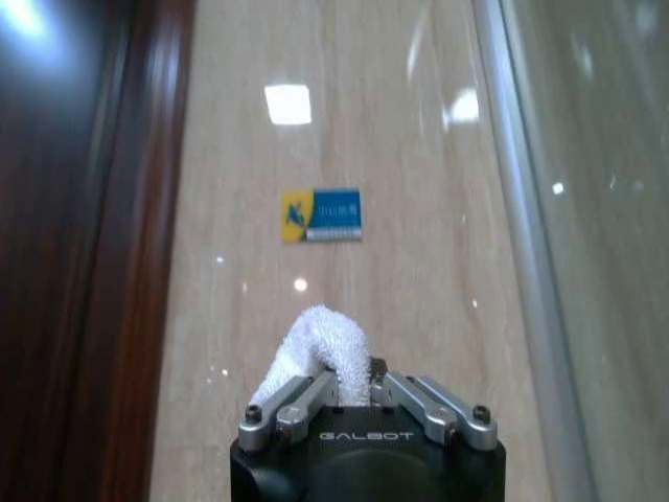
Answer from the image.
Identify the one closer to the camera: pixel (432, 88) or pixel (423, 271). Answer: Pixel (423, 271)
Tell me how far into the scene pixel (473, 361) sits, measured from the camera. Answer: 477 millimeters
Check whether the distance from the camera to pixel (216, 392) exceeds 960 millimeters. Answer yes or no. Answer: No
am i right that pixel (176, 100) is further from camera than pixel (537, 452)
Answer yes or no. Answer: Yes
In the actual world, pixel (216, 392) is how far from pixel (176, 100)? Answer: 364 millimeters
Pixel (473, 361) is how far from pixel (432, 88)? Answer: 347 millimeters
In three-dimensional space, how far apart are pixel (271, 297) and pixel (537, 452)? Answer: 397 millimeters
